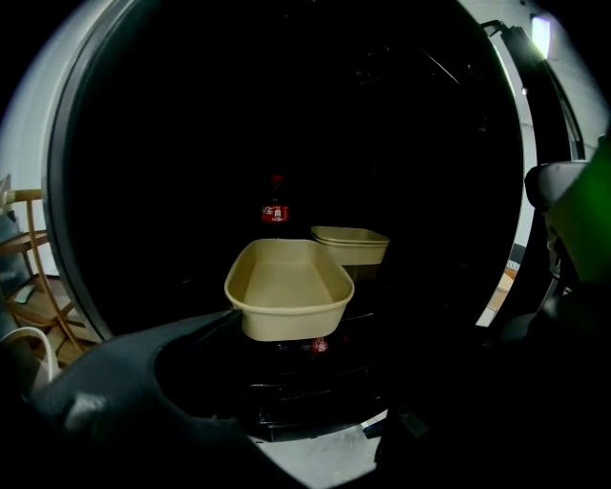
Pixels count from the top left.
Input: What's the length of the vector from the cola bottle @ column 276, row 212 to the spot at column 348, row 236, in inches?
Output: 8.1 in
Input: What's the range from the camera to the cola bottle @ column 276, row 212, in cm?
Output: 25.4 cm
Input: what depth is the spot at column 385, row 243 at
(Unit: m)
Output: 0.279 m
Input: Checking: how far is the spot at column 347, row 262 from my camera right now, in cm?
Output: 27.8 cm
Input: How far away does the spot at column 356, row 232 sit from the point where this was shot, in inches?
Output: 14.7 in
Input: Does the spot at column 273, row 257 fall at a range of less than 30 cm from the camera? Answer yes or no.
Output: yes
